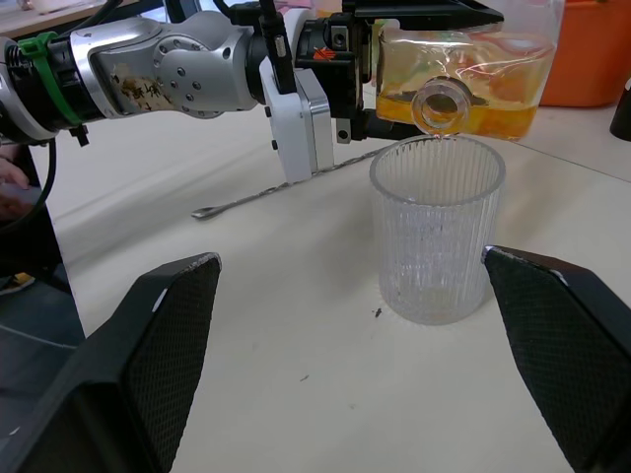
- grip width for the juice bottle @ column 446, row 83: 49 millimeters.
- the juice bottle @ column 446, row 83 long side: 84 millimeters.
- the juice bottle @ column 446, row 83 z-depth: 197 millimeters.
